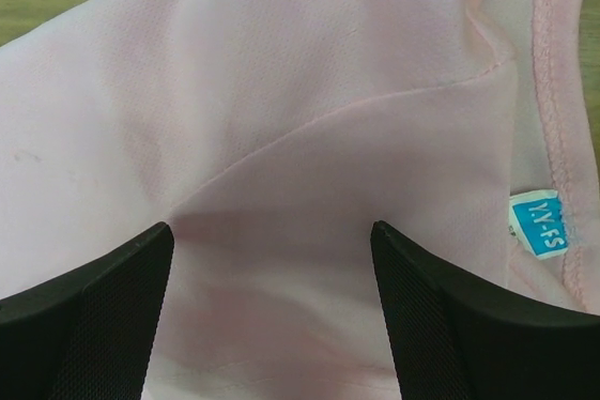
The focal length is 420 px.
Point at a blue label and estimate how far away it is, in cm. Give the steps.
Pixel: (537, 222)
Endpoints: (531, 192), (543, 259)
Size in pixels = √((543 − 531)² + (259 − 192)²) = 68 px
Real size ≈ 2.3 cm
Distance = focal length × real size / size in pixels = 420 × 2.3 / 68 = 14.2 cm
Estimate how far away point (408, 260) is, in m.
0.11
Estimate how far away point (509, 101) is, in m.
0.13
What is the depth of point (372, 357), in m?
0.16
